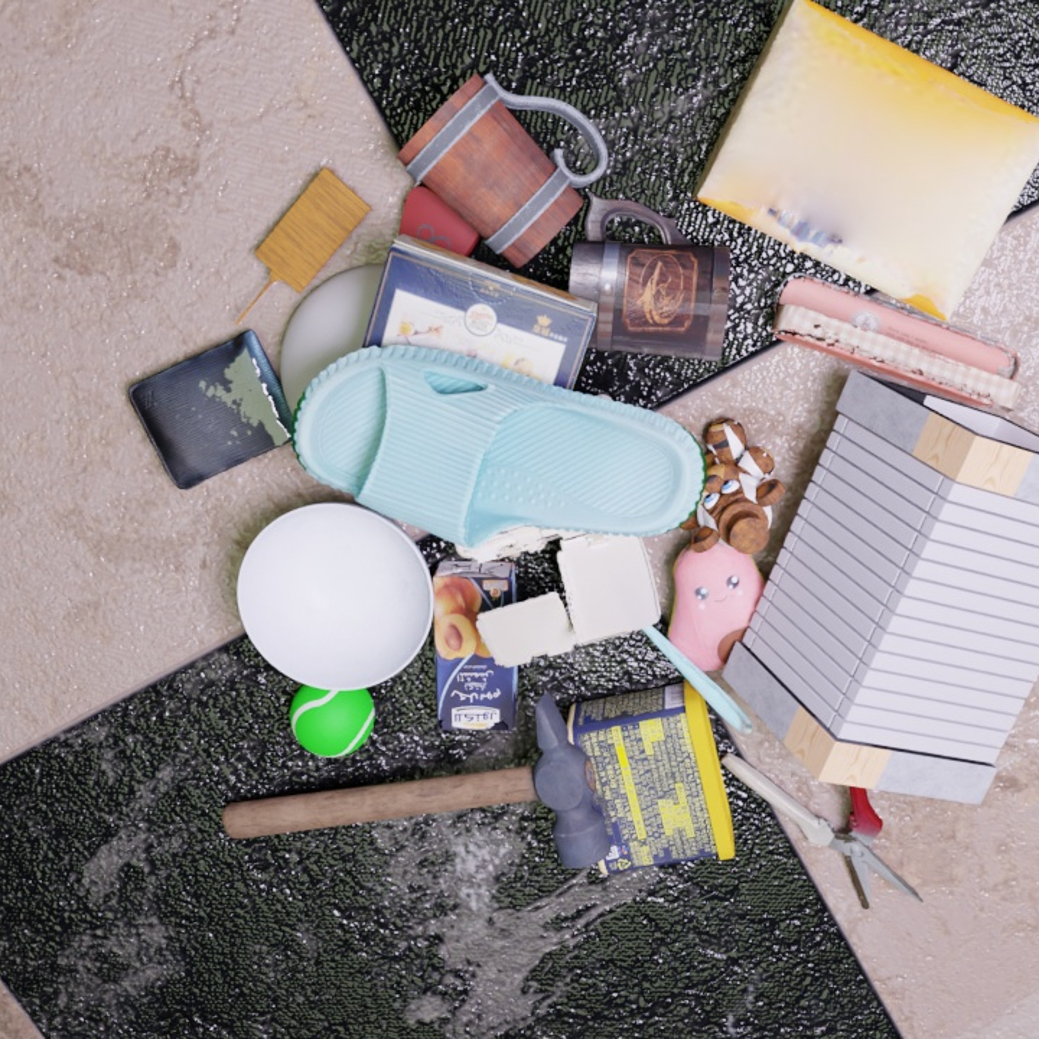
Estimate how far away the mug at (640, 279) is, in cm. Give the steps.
Edges: (640, 204), (640, 354)
Physical size parallel to the image plane ≈ 10.6 cm
Size in pixels = 354 - 204 = 150 px
Focal length ≈ 1320 px
Depth = focal length * physical size / size in pixels = 1320 * 10.6 / 150 = 93.3 cm
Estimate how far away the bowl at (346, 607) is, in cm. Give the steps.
Edges: (236, 596), (431, 596)
Physical size parallel to the image plane ≈ 14.7 cm
Size in pixels = 431 - 236 = 195 px
Depth = focal length * physical size / size in pixels = 1320 * 14.7 / 195 = 99.5 cm
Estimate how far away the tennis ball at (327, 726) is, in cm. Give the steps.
Edges: (290, 720), (375, 720)
Physical size parallel to the image plane ≈ 6.7 cm
Size in pixels = 375 - 290 = 85 px
Depth = focal length * physical size / size in pixels = 1320 * 6.7 / 85 = 104.0 cm
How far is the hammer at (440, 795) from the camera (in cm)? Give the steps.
Edges: (227, 835), (563, 717)
Physical size parallel to the image plane ≈ 27.8 cm
Size in pixels = sqrt((563 - 227)^2 + (835 - 717)^2) = 356 px
Depth = focal length * physical size / size in pixels = 1320 * 27.8 / 356 = 103.1 cm
